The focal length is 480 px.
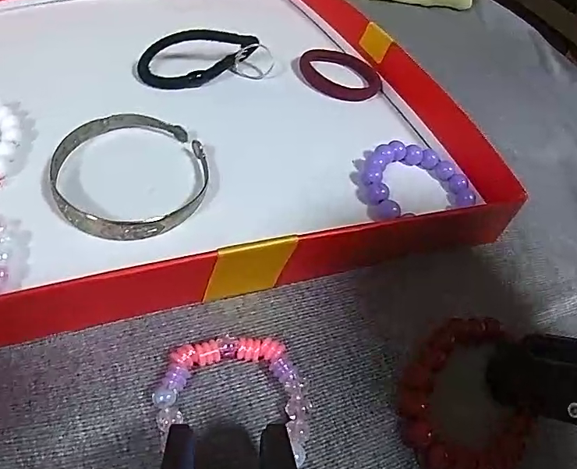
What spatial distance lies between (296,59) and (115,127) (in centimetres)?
12.3

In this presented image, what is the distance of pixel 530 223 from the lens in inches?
9.33

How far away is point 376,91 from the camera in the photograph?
261 millimetres

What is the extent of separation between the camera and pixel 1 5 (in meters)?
0.261

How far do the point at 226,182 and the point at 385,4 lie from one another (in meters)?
0.333

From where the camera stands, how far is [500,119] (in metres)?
0.315

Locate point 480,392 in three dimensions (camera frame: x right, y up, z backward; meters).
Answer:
(0.072, -0.054, -0.158)

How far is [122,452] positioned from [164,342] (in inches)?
1.50

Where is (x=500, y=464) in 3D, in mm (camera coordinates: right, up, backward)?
(76, -74, -139)

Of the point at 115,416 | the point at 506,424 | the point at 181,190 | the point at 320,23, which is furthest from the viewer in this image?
the point at 320,23

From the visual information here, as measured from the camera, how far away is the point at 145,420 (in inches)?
4.94

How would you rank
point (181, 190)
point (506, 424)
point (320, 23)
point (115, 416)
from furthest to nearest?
point (320, 23) > point (181, 190) > point (506, 424) > point (115, 416)

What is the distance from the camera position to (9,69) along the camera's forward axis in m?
0.218

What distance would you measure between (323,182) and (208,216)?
54 mm

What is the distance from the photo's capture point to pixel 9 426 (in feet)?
0.373

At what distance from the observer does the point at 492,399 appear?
0.516ft

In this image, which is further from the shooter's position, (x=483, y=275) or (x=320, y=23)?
(x=320, y=23)

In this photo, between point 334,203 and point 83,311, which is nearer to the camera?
point 83,311

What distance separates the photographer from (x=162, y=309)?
0.149 metres

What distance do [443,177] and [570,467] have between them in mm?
142

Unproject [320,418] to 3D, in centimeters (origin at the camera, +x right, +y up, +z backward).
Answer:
(1.1, -5.6, -13.8)

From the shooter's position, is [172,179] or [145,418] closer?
[145,418]

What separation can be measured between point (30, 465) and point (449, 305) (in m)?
0.159
